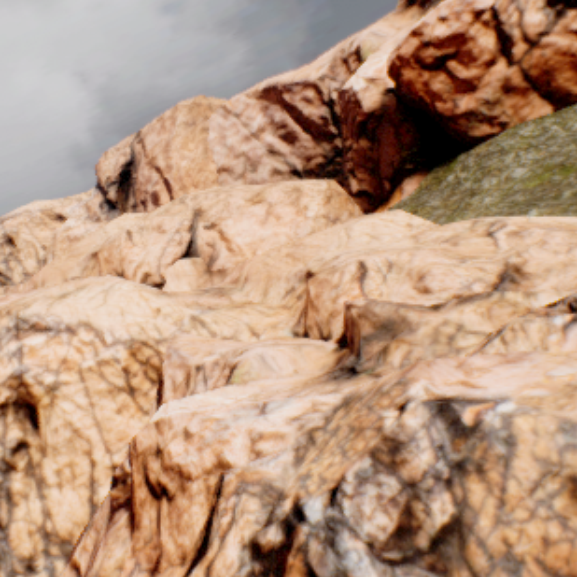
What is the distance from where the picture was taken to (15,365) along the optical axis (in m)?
27.6

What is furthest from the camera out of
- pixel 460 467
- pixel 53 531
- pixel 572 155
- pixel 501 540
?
pixel 572 155

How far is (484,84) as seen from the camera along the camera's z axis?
46.8 m

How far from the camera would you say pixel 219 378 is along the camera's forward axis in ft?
81.0

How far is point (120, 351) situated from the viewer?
28.0 metres

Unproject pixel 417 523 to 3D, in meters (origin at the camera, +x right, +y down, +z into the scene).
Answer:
(1.93, 3.64, 10.68)

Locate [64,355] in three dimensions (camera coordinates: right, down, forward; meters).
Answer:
(-10.72, 3.12, 27.80)

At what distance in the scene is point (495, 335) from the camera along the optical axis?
16.9 meters

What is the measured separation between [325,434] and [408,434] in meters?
2.15

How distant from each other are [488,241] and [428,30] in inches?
1117

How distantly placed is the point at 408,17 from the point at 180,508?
66368 millimetres

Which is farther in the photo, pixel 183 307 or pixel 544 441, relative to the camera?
pixel 183 307

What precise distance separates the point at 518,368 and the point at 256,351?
13256mm

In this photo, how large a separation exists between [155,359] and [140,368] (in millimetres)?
907

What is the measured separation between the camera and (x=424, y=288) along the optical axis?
2508 cm

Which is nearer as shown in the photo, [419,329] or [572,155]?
[419,329]

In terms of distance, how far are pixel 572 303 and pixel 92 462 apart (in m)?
20.0

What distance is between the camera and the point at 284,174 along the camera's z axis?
7754 centimetres

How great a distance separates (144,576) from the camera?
46.4ft

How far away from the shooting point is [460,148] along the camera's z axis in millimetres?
51980

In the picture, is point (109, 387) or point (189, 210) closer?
point (109, 387)

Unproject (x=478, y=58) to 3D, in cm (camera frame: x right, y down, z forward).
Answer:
(1450, -1804, 4698)

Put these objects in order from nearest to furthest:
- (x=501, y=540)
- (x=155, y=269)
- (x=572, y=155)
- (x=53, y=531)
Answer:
1. (x=501, y=540)
2. (x=53, y=531)
3. (x=572, y=155)
4. (x=155, y=269)
